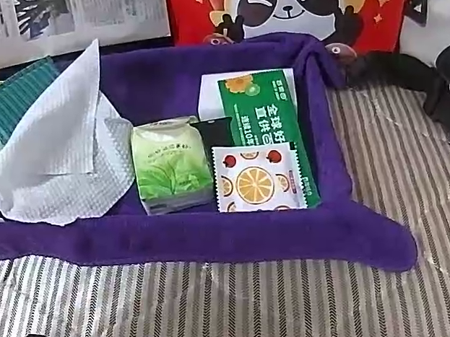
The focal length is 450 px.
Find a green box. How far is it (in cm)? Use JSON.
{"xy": [264, 114], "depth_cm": 34.1}
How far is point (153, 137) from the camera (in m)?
0.34
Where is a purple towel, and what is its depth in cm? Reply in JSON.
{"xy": [163, 238], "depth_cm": 28.7}
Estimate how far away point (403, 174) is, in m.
0.34
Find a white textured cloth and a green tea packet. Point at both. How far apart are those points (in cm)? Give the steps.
White textured cloth: pixel (63, 149), depth: about 32.4 cm
Green tea packet: pixel (167, 162), depth: about 32.1 cm
Offset across the image: about 8.5 cm
Depth offset = 32.4 - 32.1 = 0.3 cm
Distance = sqrt(offset across the image^2 + depth offset^2) = sqrt(8.5^2 + 0.3^2) = 8.5 cm
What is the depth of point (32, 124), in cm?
30.0
